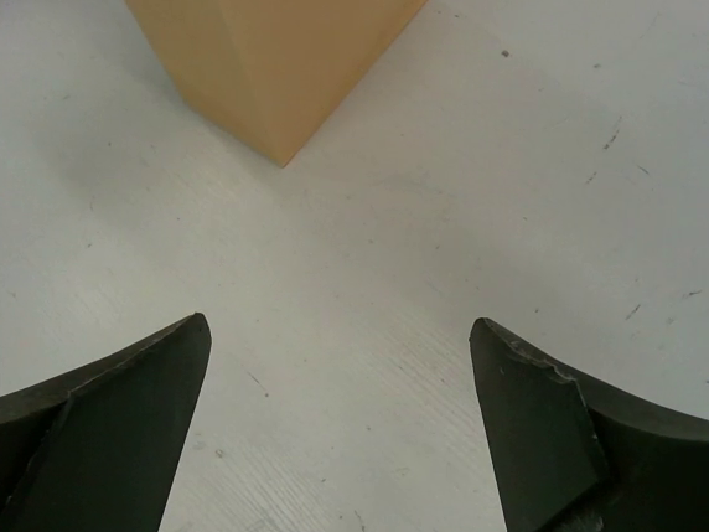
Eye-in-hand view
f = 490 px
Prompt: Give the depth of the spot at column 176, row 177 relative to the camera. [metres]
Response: 0.387 metres

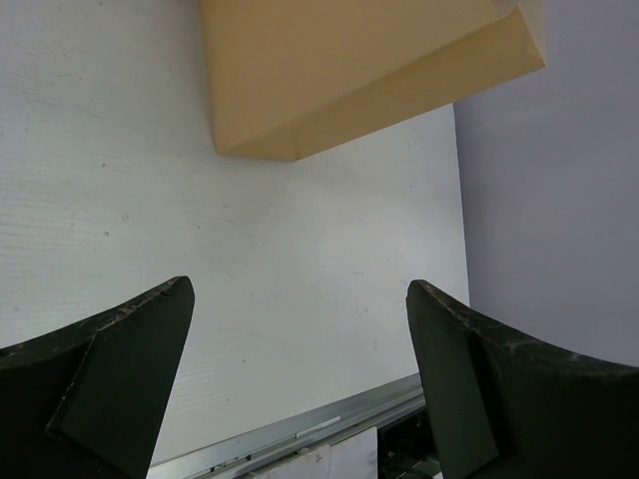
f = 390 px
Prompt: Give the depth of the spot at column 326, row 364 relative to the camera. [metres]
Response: 0.470 metres

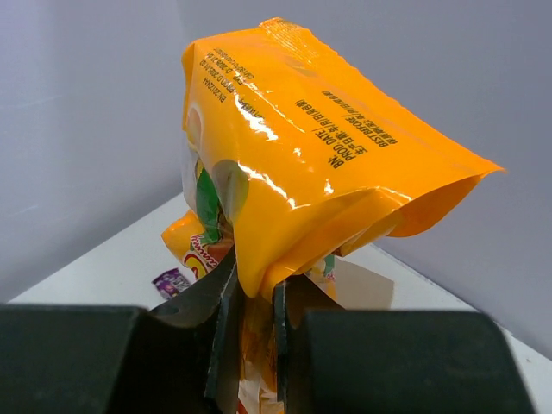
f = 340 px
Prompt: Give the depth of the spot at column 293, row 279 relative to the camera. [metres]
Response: 0.099 metres

